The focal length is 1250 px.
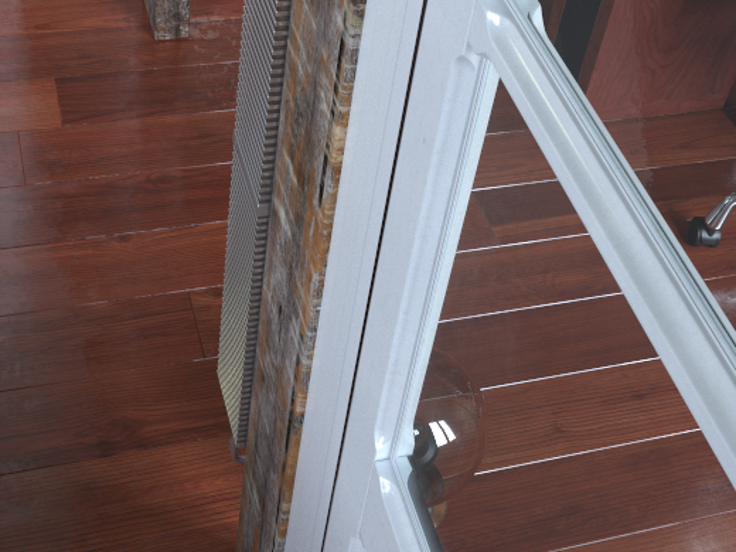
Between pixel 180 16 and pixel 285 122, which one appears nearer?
pixel 285 122

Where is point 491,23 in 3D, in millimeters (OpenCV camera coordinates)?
(68, -138, 674)

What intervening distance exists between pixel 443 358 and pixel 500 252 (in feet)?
0.47

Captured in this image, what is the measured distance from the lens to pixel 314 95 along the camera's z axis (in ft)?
3.33

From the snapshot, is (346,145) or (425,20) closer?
(425,20)

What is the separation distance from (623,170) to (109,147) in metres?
1.79

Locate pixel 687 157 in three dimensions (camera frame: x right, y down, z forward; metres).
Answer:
(0.14, -0.05, 0.53)

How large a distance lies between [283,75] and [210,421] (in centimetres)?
89

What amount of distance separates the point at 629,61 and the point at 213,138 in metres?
1.81

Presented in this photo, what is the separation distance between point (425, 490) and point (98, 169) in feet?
4.69

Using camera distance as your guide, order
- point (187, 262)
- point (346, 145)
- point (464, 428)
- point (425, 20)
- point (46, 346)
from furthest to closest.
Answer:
1. point (187, 262)
2. point (46, 346)
3. point (346, 145)
4. point (464, 428)
5. point (425, 20)

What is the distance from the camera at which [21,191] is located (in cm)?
217

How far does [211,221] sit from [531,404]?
150 centimetres

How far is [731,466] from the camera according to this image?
51 centimetres

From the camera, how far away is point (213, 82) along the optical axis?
7.96 ft

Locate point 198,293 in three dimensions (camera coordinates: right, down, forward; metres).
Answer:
(-0.28, 0.03, 2.06)

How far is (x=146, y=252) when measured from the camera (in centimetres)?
211

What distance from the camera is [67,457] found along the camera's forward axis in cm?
183

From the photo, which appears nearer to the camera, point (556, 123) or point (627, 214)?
point (627, 214)

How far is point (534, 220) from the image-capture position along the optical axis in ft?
2.26

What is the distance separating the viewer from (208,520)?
179cm

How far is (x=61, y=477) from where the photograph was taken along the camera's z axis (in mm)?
1810

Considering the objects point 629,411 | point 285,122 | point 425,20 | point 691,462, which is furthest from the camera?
point 285,122
